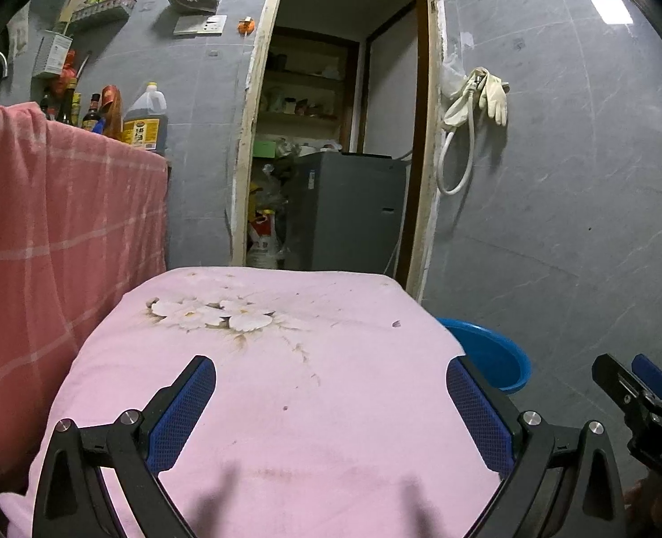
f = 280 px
[request] Which one is closer up, the surface at (353,500) or the surface at (397,166)?
[reply] surface at (353,500)
[request] Report the depth value at the surface at (227,260). Give it in cm. A rough figure will do. Digits only.
[reply] 83
[request] Determine whether the surface at (407,261) is located at a distance greater than 50cm from the camera. Reply YES or NO.
[reply] YES
